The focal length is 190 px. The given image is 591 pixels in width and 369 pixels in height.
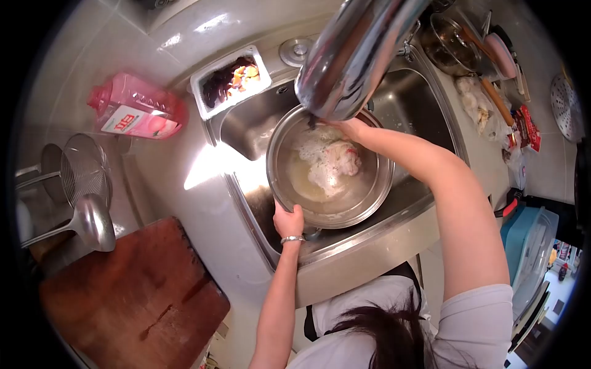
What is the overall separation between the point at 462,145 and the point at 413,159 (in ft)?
1.04

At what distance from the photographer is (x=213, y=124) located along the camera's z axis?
0.38 m

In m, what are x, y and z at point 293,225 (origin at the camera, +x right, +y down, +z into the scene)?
(-0.021, 0.083, 0.391)

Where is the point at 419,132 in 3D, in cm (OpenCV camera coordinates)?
(39.4, -18.0, 53.5)

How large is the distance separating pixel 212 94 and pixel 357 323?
439mm

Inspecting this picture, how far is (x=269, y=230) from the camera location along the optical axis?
17.91 inches

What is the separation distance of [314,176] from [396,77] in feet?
1.30

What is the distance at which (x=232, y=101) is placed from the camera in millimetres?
313

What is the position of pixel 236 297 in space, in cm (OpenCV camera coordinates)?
(-16.5, 27.8, 38.9)

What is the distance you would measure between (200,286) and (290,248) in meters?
0.23

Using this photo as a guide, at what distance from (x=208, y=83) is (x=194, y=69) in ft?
0.16

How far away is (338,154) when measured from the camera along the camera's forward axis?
1.840 feet

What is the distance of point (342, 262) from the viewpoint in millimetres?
385

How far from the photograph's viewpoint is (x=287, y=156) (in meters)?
0.55

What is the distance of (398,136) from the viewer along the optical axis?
0.28m

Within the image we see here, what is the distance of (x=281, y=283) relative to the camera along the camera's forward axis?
13.22 inches

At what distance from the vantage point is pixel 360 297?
0.37 m
